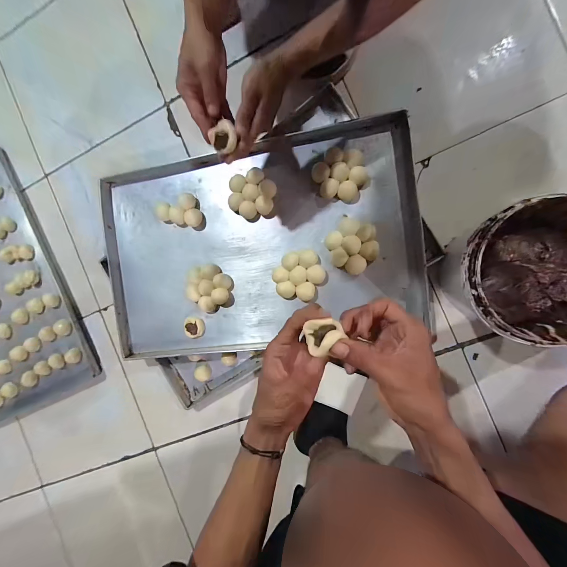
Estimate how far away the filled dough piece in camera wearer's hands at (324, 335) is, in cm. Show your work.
Edges: (301, 334), (346, 334)
Real size ≈ 4.6 cm
Size in pixels = 346 - 301 = 45 px
Focal length ≈ 250 px
Depth = focal length · real size / size in pixels = 250 · 4.6 / 45 = 25.6 cm
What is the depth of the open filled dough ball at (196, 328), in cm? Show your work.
Edges: (194, 317), (194, 339)
Real size ≈ 5.2 cm
Size in pixels = 339 - 317 = 22 px
Depth = focal length · real size / size in pixels = 250 · 5.2 / 22 = 59.1 cm
